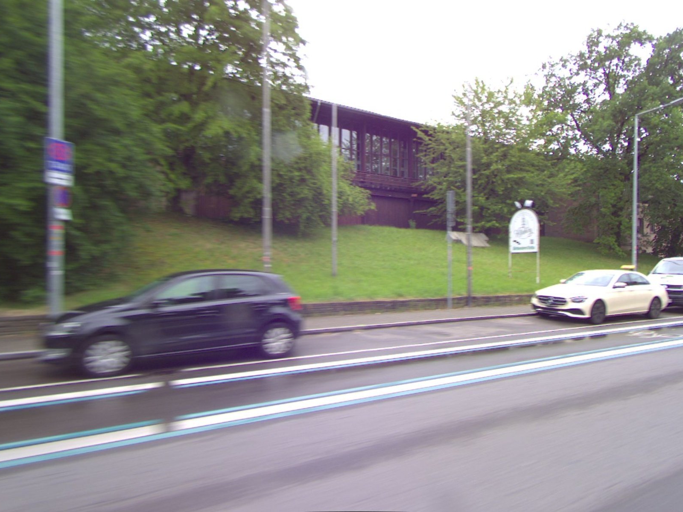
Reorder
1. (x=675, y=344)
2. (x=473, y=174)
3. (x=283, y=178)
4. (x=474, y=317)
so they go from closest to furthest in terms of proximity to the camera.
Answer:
(x=675, y=344)
(x=474, y=317)
(x=283, y=178)
(x=473, y=174)

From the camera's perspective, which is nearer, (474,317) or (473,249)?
(474,317)

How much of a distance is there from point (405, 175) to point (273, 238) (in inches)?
777

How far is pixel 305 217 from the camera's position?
24.3 meters

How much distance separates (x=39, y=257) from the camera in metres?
9.59

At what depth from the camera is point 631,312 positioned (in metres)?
12.9

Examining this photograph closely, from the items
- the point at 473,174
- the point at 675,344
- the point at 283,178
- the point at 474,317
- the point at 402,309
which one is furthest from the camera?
the point at 473,174

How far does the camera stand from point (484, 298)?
1453 cm

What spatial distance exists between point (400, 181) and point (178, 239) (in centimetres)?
2343

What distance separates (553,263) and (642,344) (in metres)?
18.2

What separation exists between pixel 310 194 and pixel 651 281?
591 inches

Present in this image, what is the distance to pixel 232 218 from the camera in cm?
2145

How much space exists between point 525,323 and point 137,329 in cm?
885

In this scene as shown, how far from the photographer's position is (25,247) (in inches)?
398

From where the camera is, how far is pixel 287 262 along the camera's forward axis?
54.7 feet

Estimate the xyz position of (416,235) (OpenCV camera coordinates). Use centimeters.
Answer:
(481, -126, 2673)

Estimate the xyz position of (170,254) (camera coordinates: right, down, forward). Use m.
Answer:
(-5.82, -0.05, 14.59)

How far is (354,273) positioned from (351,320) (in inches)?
221

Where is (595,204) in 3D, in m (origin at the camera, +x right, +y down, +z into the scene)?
(21.57, -4.19, 34.83)

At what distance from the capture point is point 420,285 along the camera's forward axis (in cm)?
1412

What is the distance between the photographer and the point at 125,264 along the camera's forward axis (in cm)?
1318

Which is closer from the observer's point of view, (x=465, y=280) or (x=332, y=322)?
(x=332, y=322)

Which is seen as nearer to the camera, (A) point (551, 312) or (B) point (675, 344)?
(B) point (675, 344)
